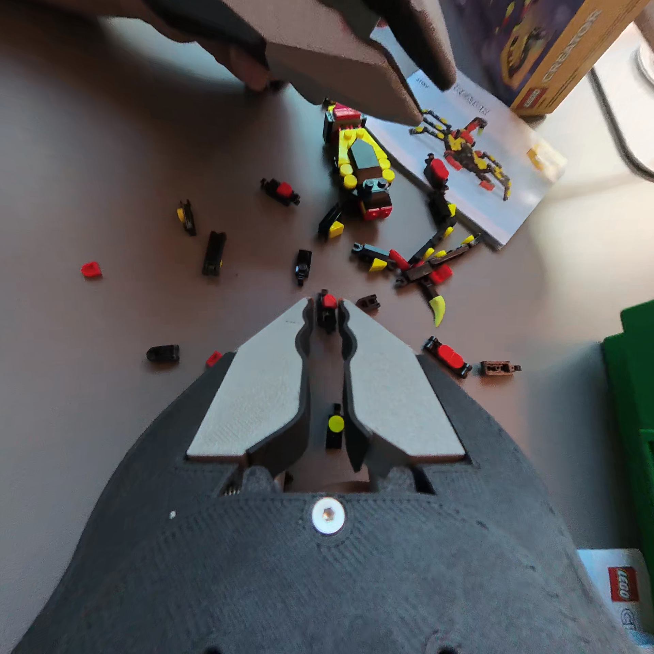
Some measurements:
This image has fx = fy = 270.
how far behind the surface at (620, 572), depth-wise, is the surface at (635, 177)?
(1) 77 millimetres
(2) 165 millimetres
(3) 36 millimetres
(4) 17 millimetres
1
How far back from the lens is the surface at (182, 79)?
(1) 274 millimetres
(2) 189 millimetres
2
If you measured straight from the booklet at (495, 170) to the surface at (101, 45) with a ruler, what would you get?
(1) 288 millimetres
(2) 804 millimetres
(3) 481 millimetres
1
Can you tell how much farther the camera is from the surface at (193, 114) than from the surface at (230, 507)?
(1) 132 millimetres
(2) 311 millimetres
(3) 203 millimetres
1
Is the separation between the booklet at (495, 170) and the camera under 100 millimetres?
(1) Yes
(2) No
2
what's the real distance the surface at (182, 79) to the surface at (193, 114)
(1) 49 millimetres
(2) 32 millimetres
2
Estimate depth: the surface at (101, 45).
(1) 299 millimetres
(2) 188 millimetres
2
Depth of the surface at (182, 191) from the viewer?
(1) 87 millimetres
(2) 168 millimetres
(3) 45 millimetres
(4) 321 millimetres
2
